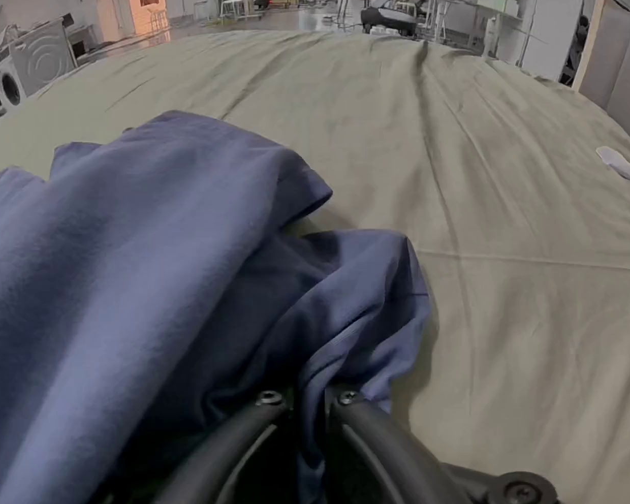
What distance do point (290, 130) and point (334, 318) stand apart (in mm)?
193

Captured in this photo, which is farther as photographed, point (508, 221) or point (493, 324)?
point (508, 221)

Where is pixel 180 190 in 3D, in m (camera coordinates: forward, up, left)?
(0.129, 0.030, 0.066)

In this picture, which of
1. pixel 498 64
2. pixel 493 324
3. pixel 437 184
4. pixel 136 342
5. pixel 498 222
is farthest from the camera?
pixel 498 64

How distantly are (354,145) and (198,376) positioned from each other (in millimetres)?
209

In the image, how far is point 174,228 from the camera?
0.11 m

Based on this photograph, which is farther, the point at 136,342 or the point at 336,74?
the point at 336,74

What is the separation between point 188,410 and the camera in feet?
0.28

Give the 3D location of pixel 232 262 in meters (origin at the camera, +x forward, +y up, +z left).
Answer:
(0.099, -0.004, 0.029)

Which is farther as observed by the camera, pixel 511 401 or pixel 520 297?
pixel 520 297

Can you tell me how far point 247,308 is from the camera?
10.7 centimetres

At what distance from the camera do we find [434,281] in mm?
151

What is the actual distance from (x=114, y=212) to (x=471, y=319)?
0.620 feet

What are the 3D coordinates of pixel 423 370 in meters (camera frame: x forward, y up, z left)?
(0.120, -0.054, -0.051)

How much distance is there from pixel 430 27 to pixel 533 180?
15.235 feet

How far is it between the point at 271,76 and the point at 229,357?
1.231ft

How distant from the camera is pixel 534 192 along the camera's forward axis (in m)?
0.21

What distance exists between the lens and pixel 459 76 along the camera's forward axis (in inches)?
15.90

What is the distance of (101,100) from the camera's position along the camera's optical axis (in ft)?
1.15

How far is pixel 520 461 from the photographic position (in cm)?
8.9

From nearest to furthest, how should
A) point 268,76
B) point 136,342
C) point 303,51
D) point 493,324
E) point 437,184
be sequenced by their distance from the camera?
point 136,342
point 493,324
point 437,184
point 268,76
point 303,51

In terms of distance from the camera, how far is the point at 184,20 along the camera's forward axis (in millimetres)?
4543

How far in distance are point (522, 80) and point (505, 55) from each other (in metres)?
3.34
